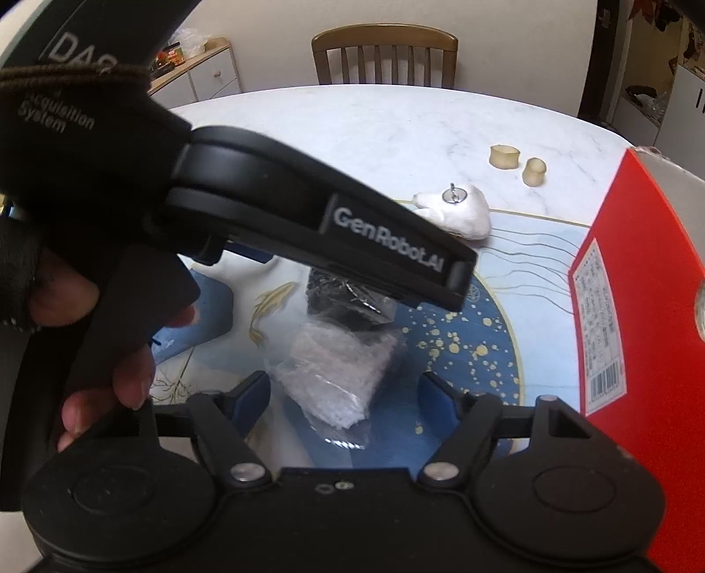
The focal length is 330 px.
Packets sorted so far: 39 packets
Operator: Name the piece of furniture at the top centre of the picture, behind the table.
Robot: A wooden chair
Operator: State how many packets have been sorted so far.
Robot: 39 packets
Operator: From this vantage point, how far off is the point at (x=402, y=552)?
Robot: 3.8 cm
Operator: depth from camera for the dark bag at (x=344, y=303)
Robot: 16.3 cm
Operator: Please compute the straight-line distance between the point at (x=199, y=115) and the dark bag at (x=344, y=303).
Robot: 47.8 cm
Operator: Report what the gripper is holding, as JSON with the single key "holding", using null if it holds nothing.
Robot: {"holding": null}
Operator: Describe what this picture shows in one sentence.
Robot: A black hand-held gripper is poised with open jaws over small clear packets on a patterned mat, on a round white table with a red box to the right and a wooden chair behind.
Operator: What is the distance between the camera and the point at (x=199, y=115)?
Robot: 44.0 cm
